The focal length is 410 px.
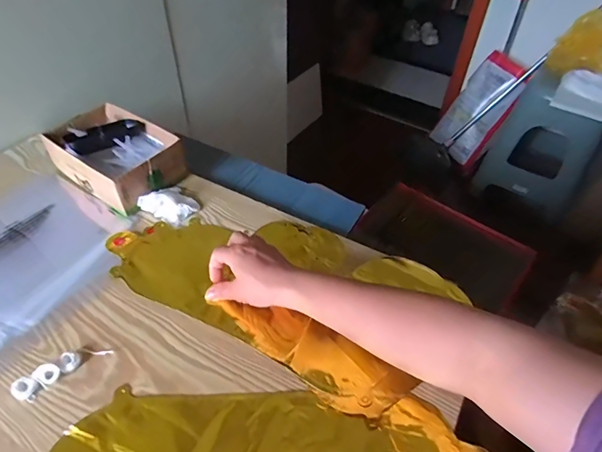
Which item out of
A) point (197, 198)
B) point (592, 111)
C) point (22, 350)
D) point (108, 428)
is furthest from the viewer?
point (592, 111)

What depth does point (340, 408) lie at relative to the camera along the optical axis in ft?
1.365

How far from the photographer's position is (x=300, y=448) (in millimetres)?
390

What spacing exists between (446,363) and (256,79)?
4.675ft

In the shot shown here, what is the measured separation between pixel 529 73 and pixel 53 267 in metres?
1.838

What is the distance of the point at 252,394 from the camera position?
0.423 metres

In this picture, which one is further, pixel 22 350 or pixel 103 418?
pixel 22 350

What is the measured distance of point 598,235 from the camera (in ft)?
5.580

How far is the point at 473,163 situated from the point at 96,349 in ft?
5.829

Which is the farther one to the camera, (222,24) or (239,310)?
(222,24)

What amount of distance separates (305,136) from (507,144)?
104.9cm

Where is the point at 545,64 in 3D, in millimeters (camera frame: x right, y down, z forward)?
(1056, -697, 1750)

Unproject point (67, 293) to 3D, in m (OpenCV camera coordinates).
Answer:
(-0.292, 0.085, 0.507)

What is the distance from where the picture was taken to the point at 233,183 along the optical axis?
0.691m

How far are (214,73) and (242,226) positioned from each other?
118.1 centimetres

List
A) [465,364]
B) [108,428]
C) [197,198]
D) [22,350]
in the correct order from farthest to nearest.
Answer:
[197,198] > [22,350] > [108,428] > [465,364]

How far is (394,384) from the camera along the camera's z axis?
0.430m

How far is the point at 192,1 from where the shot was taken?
1419 millimetres

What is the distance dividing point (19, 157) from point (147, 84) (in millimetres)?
323

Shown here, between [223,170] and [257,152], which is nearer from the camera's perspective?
[223,170]

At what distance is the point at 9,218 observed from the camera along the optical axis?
590 mm

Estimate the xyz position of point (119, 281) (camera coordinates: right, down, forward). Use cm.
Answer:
(-23.1, 7.1, 51.7)

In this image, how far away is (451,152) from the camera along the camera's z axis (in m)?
1.955
